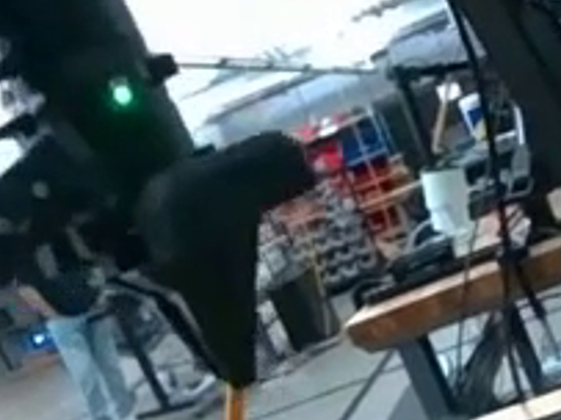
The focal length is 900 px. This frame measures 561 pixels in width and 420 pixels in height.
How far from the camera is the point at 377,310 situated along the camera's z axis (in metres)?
1.645

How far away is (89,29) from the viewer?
1.212ft

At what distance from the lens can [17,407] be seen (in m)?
4.896

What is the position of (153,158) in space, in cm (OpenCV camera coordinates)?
(-4.7, -1.9, 37.7)

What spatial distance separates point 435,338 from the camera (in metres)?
1.718

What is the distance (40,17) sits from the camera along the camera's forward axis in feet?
1.202

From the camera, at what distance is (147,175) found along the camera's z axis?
377 millimetres

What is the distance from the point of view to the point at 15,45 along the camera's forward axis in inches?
14.69

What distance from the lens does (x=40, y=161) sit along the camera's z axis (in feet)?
1.242

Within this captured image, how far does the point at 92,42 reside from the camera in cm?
37.0
